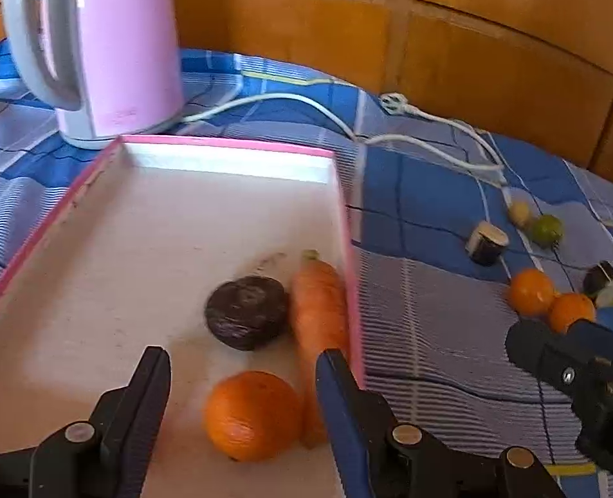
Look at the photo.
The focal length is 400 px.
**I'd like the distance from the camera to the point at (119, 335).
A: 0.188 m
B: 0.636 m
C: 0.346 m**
A

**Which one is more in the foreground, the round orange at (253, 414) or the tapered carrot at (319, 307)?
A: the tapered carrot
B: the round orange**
B

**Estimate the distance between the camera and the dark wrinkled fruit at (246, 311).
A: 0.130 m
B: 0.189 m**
B

